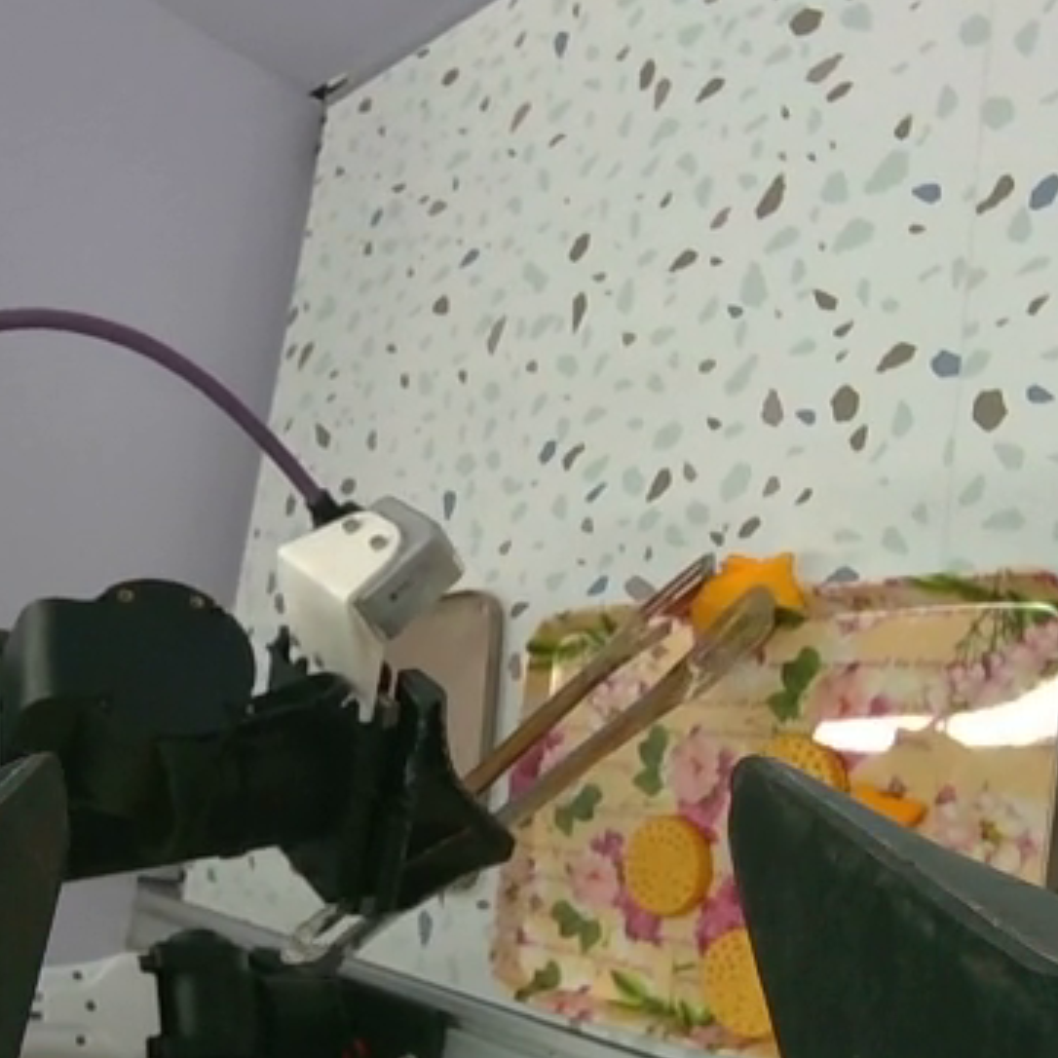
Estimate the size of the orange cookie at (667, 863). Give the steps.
Actual span ≈ 4.7 cm
Edges: (667, 816), (667, 916)
Span in the image = 916 - 816 = 100 px
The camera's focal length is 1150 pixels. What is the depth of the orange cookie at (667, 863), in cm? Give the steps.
Depth = focal length · actual span / span in the image = 1150 · 4.7 / 100 = 54.0 cm
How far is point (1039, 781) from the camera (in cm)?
44.5
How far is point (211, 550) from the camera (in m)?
1.01
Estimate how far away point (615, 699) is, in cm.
61.7
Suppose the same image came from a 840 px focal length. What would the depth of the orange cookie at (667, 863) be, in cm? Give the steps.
Depth = focal length · actual span / span in the image = 840 · 4.7 / 100 = 39.5 cm
